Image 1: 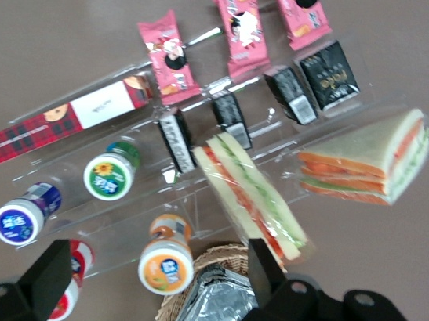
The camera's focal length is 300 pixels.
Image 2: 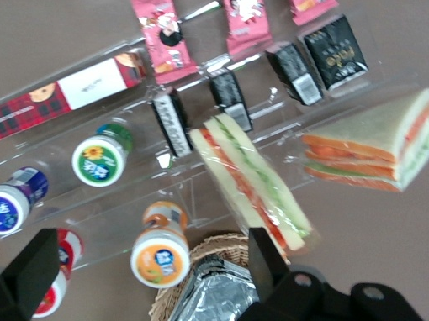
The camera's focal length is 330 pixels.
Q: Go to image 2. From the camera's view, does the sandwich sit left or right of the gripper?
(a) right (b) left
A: a
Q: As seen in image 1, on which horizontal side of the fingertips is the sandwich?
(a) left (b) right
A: b
